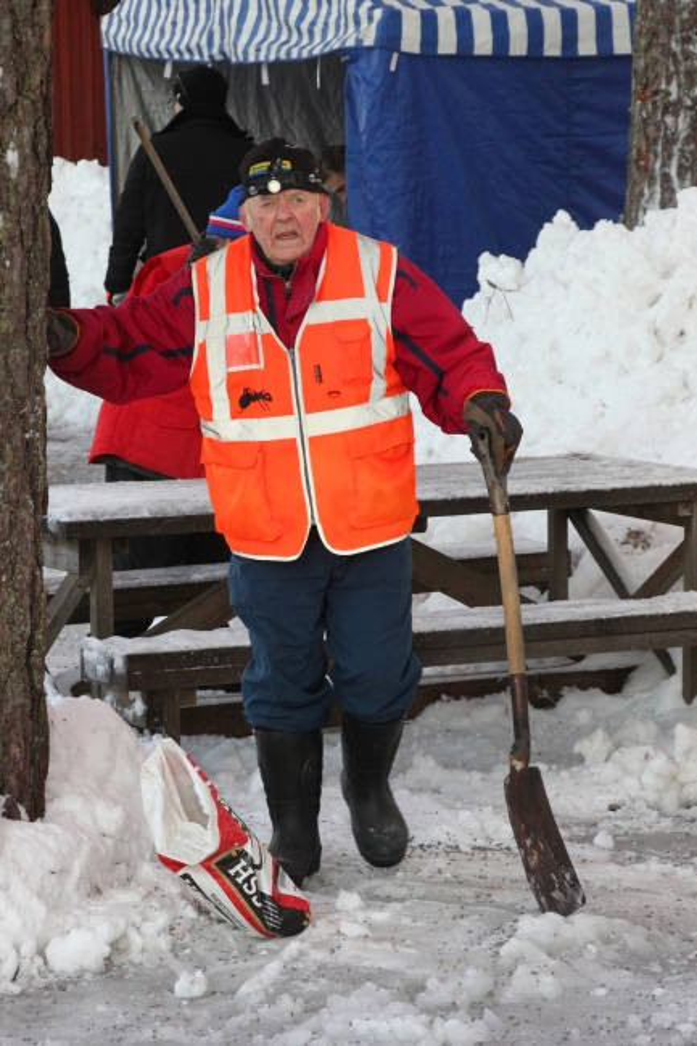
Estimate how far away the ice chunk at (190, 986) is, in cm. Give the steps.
Opposite edges: (174, 985), (208, 985)
Physical size ≈ 6.7 cm
Apparent size = 208 − 174 = 34 px
Focal length ≈ 2990 px
Depth = focal length × physical size / apparent size = 2990 × 6.7 / 34 = 589.2 cm
